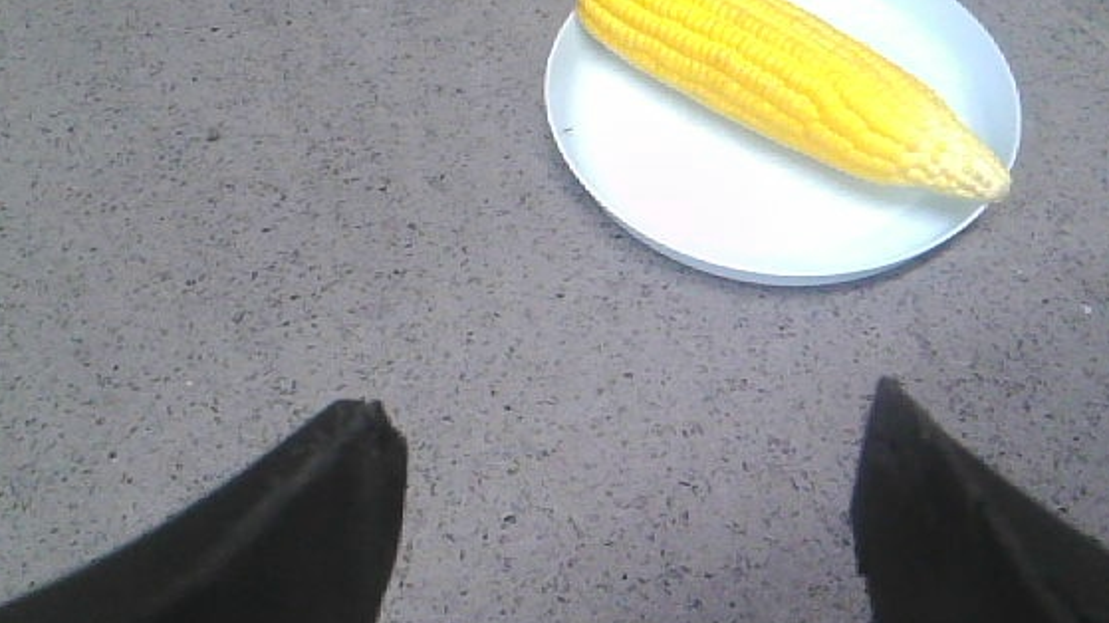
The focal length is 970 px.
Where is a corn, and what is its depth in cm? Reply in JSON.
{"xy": [693, 22], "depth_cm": 36.4}
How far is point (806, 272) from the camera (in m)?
0.33
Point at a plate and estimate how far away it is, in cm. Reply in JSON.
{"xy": [729, 201], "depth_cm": 36.5}
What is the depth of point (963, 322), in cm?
33.9
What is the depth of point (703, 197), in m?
0.37
